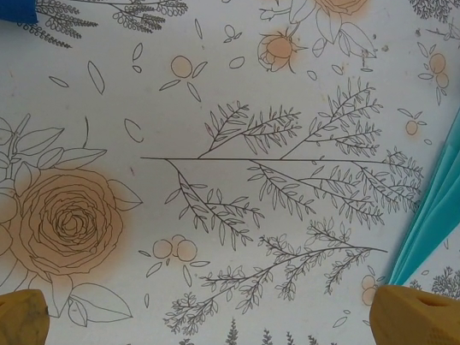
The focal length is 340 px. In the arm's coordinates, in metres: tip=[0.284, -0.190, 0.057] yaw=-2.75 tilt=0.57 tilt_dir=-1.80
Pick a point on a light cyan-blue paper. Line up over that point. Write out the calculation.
Light cyan-blue paper: pixel (451, 196)
Where the gripper would land: (167, 265)
Gap right in the picture: about 0.168 m
Gap up in the picture: about 0.022 m
Picture right, in the arm's axes = (cos(yaw), sin(yaw)) = (cos(-2.75), sin(-2.75)) = (-0.924, -0.382)
Picture up, in the arm's axes = (-sin(yaw), cos(yaw)) = (0.382, -0.924)
Move = gap right * picture right + gap up * picture up = 0.168 * (-0.924, -0.382) + 0.022 * (0.382, -0.924) = (-0.147, -0.085) m
Target = tip + move = (0.284, -0.190) + (-0.147, -0.085) = (0.137, -0.275) m
Length of the move = sqrt((-0.147)^2 + (-0.085)^2) = 0.170 m
Already lined up (within 0.02 m)? 0.170 >= 0.02, so no
